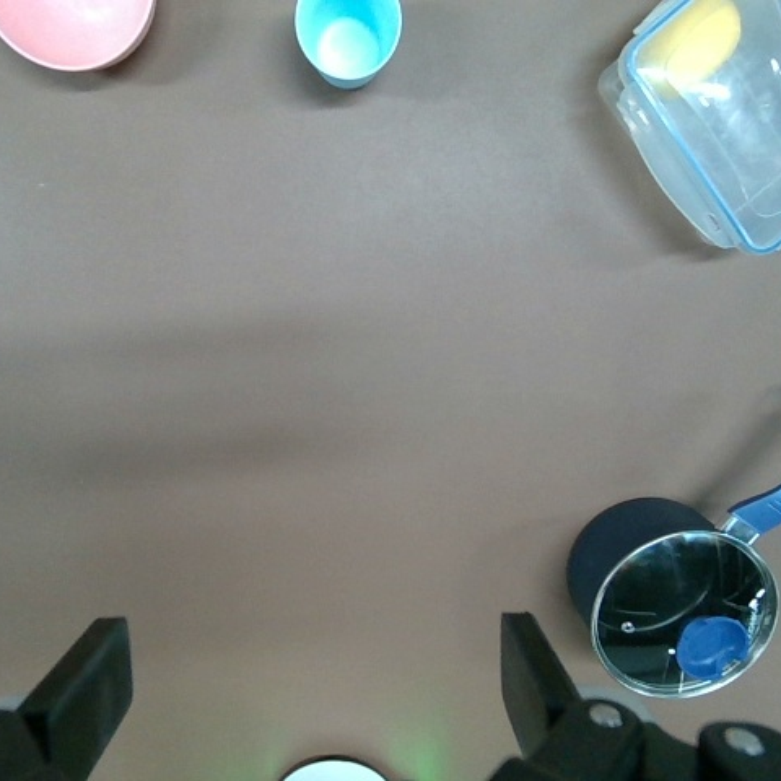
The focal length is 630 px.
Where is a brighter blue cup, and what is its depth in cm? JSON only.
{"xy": [347, 36], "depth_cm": 51.1}
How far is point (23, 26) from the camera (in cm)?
48.9
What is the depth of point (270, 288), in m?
0.564
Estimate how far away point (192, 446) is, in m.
0.600
